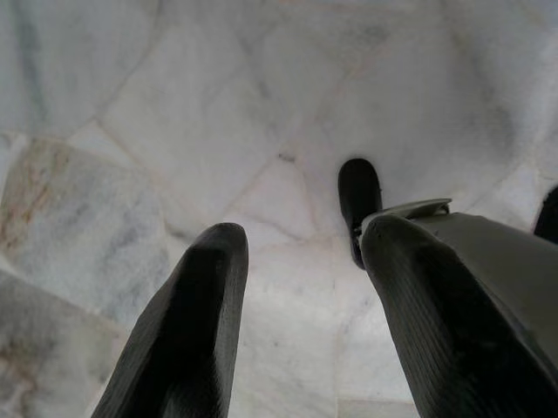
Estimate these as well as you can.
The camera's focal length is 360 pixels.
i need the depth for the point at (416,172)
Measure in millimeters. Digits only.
637

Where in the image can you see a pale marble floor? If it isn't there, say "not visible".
(218,112)

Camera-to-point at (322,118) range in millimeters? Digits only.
650

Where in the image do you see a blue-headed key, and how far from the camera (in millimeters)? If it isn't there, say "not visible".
not visible

